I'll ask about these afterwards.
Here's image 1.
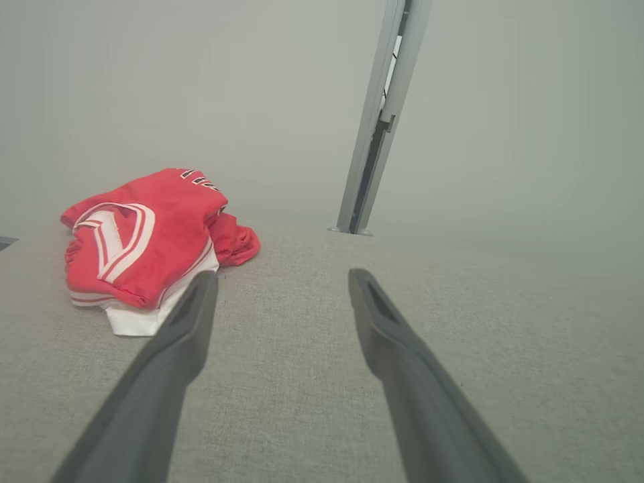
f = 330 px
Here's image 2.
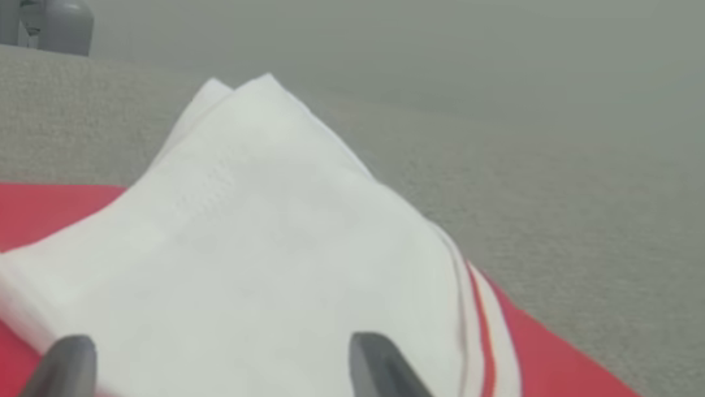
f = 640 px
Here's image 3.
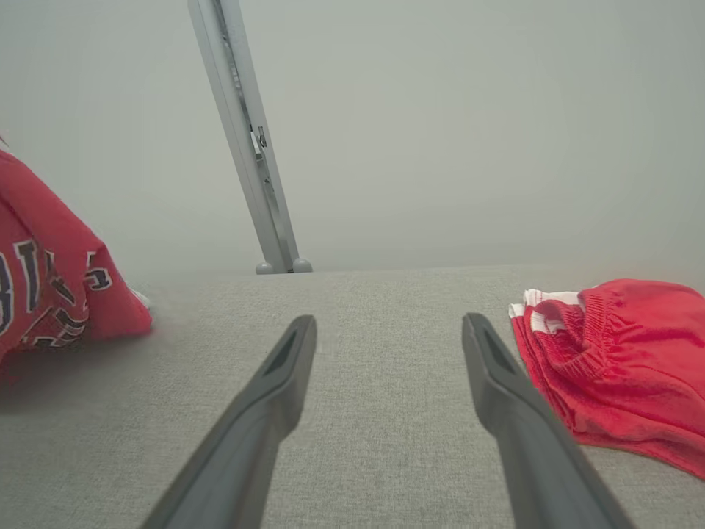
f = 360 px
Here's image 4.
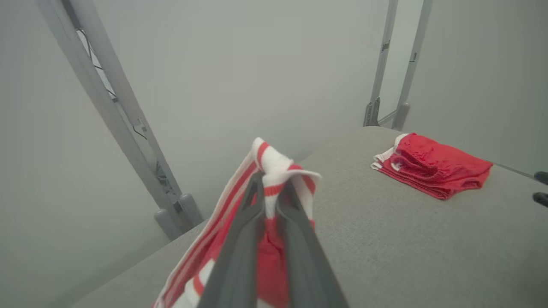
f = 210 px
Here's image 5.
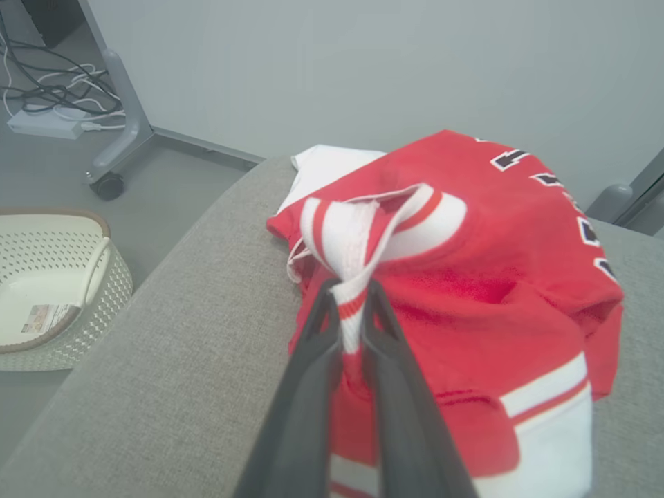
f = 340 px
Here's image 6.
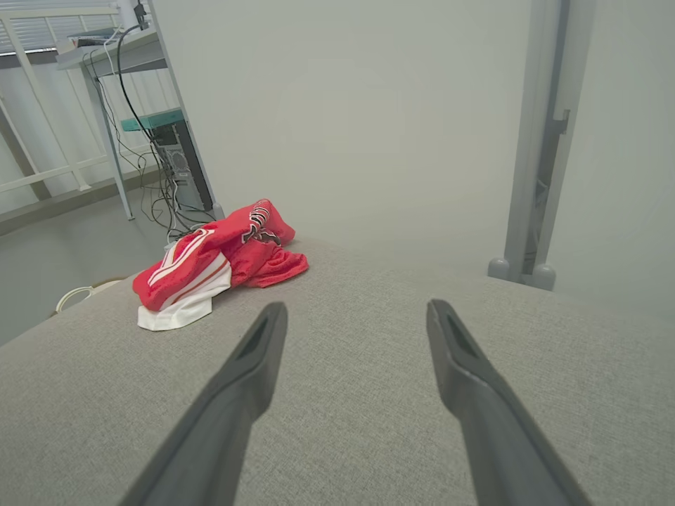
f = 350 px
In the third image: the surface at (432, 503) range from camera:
193 mm
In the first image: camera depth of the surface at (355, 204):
790 mm
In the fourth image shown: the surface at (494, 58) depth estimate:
659 mm
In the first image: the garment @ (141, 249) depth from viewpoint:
281 mm
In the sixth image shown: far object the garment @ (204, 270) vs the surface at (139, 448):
The garment @ (204, 270)
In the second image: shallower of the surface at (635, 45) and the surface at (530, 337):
The surface at (530, 337)
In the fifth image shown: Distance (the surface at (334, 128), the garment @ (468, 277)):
540 mm
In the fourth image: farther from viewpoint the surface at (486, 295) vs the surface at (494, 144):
The surface at (494, 144)
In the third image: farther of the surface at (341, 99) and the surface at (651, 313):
The surface at (341, 99)
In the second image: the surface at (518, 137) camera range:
400 mm
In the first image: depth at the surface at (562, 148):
713 mm
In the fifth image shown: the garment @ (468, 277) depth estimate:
137 mm
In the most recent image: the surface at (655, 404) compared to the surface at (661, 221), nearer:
The surface at (655, 404)
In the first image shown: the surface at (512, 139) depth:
705 mm
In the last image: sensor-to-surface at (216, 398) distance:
72 mm
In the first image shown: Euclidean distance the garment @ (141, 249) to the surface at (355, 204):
569 mm
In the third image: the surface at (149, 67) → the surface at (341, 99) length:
322 mm
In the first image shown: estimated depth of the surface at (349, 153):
708 mm
